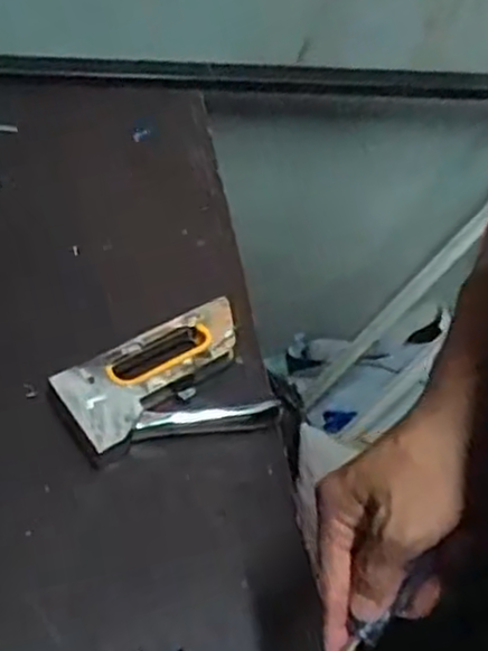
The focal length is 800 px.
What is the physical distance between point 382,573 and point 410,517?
0.036 m

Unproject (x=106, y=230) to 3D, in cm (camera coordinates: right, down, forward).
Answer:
(-13.7, -9.5, 78.3)

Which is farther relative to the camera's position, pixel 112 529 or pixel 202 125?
pixel 202 125

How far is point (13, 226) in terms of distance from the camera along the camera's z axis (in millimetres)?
773

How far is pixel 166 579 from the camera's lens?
1.868 ft

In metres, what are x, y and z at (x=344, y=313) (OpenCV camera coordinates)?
(0.174, -0.023, 1.426)

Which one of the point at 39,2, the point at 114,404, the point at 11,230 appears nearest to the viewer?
the point at 114,404

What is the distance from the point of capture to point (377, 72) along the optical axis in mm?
1003

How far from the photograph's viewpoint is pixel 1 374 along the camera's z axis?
26.27 inches

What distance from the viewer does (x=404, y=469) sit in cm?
41.2

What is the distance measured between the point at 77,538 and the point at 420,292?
2.680 ft

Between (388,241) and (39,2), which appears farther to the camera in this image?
(388,241)

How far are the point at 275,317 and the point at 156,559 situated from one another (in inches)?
33.23

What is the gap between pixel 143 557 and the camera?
22.62 inches

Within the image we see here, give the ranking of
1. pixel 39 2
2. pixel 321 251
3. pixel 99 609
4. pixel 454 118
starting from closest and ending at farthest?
pixel 99 609 → pixel 39 2 → pixel 454 118 → pixel 321 251

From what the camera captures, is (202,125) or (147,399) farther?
(202,125)

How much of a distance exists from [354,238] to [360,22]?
16.09 inches

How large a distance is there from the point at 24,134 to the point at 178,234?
21.8 cm

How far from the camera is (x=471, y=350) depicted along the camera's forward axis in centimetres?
42.2

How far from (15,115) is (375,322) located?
0.730 m

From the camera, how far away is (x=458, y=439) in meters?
0.409

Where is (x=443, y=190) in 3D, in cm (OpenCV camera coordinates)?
(31.4, -21.5, 128.4)

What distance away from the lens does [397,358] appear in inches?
57.52
